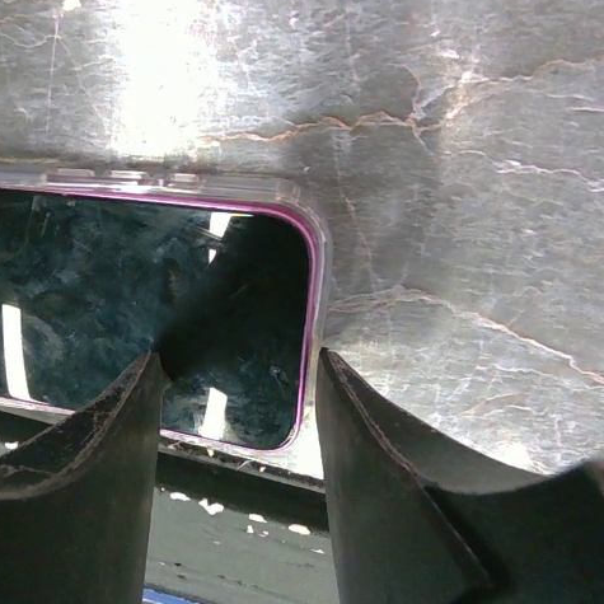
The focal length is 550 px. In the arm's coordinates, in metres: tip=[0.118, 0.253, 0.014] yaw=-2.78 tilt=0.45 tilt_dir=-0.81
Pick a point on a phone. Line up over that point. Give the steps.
Phone: at (52, 300)
Spot straight below the gripper: (238, 364)
Offset right in the picture ≈ -0.053 m
Offset up in the picture ≈ 0.015 m
Picture right, in the arm's axes = (cos(yaw), sin(yaw)) = (cos(-2.78), sin(-2.78)) = (-0.935, -0.354)
Picture up, in the arm's axes = (-sin(yaw), cos(yaw)) = (0.354, -0.935)
Move = offset right × picture right + offset up × picture up = -0.053 × (-0.935, -0.354) + 0.015 × (0.354, -0.935) = (0.055, 0.005) m
Target = tip + move = (0.118, 0.253) + (0.055, 0.005) = (0.173, 0.258) m
Length of the move = √(0.055² + 0.005²) = 0.055 m
Lined up to begin with (within 0.02 m)? 0.055 ≥ 0.02, so no
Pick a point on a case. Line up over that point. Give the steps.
Case: at (92, 183)
Spot straight below the gripper: (238, 364)
Offset right in the picture ≈ -0.038 m
Offset up in the picture ≈ 0.047 m
Picture right, in the arm's axes = (cos(yaw), sin(yaw)) = (cos(-2.78), sin(-2.78)) = (-0.935, -0.354)
Picture up, in the arm's axes = (-sin(yaw), cos(yaw)) = (0.354, -0.935)
Move = offset right × picture right + offset up × picture up = -0.038 × (-0.935, -0.354) + 0.047 × (0.354, -0.935) = (0.052, -0.030) m
Target = tip + move = (0.118, 0.253) + (0.052, -0.030) = (0.170, 0.223) m
Length of the move = √(0.052² + (-0.030)²) = 0.060 m
Lined up to begin with (within 0.02 m)? 0.060 ≥ 0.02, so no
